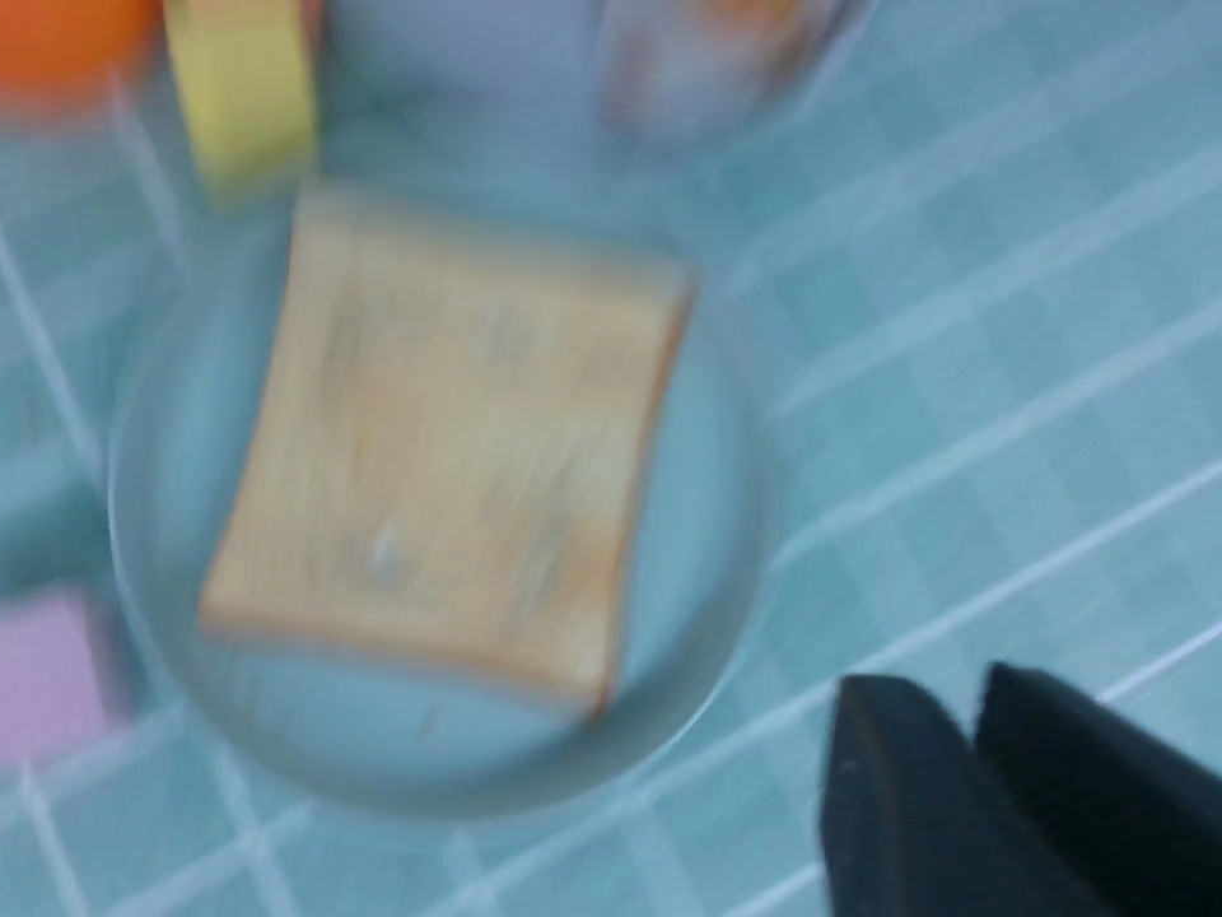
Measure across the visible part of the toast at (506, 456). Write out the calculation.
Actual size ≈ 10.1 cm
Endpoints: (261, 407), (641, 484)
Size in the image = √((641 − 261)² + (484 − 407)²) = 388 px
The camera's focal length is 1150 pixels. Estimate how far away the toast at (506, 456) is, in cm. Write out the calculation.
Distance from the camera = focal length × actual size ÷ size in the image = 1150 × 10.1 ÷ 388 = 29.9 cm
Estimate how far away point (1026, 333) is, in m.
0.369
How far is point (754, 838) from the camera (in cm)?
32.9
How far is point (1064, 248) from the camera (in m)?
0.375
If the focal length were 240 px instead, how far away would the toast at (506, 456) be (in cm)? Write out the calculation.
Distance from the camera = focal length × actual size ÷ size in the image = 240 × 10.1 ÷ 388 = 6.2 cm
